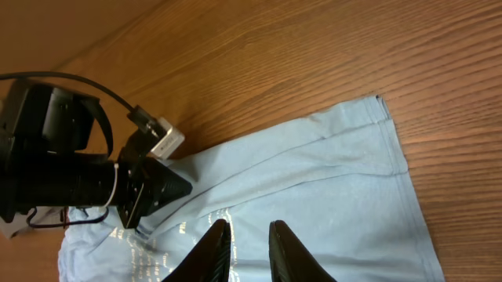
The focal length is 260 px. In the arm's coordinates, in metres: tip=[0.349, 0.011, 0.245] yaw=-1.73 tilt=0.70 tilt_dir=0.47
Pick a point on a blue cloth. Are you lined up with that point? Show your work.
Blue cloth: pixel (312, 173)
Going straight down, the gripper lands at: (338, 189)
Gap right in the picture ≈ -0.031 m
Gap up in the picture ≈ 0.019 m
Picture right, in the arm's axes = (cos(yaw), sin(yaw)) = (cos(-1.73), sin(-1.73)) = (-0.159, -0.987)
Picture up, in the arm's axes = (-sin(yaw), cos(yaw)) = (0.987, -0.159)
Move = gap right · picture right + gap up · picture up = -0.031 · (-0.159, -0.987) + 0.019 · (0.987, -0.159) = (0.024, 0.028) m
New position = tip + move = (0.349, 0.011) + (0.024, 0.028) = (0.373, 0.039) m
Length of the move = √(0.024² + 0.028²) = 0.037 m
Lined up (within 0.02 m)? 0.037 ≥ 0.02, so no
